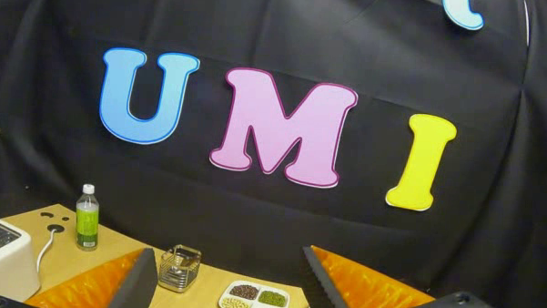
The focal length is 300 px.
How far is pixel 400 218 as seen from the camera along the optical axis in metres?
0.757

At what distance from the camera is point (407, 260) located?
2.527 ft

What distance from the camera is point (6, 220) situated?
0.618 metres

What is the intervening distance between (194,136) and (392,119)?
53.0cm

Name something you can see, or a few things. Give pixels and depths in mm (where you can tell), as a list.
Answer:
- clear glass holder [179, 267]
- green bottle [86, 218]: 646 mm
- small white divided dish [254, 302]: 606 mm

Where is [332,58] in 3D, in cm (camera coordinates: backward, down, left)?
(-72.9, -27.8, -15.9)

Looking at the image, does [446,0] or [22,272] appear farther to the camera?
[446,0]

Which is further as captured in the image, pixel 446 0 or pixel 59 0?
pixel 59 0

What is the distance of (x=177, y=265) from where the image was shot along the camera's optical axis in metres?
0.616

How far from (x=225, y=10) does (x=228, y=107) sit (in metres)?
0.324

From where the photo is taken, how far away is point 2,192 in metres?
0.852

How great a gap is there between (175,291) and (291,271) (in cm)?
34.0

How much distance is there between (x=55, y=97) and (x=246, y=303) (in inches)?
38.12

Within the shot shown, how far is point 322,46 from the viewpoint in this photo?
2.386ft

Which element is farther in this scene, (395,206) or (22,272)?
(395,206)

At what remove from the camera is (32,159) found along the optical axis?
860 millimetres

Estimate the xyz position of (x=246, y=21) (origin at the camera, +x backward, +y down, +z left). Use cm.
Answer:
(-73.8, -41.3, 6.6)

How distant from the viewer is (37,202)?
897mm
